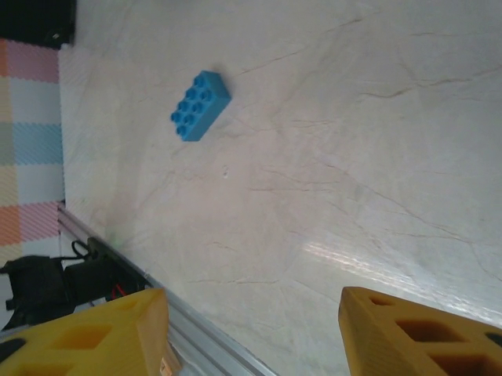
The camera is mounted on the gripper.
Measure longest side of the blue brick at x=208, y=97. Report lengths in cm. Answer: At full length, the blue brick at x=208, y=97 measures close to 6.7 cm.
Before I do anything, I need to know how wide the blue brick at x=208, y=97 is. Report lengths in cm. Answer: A grasp on the blue brick at x=208, y=97 requires a jaw opening of about 3.4 cm.
Depth reading at the blue brick at x=208, y=97 (cm)? Answer: Seen from the camera, the blue brick at x=208, y=97 lies at a depth of 26.2 cm.
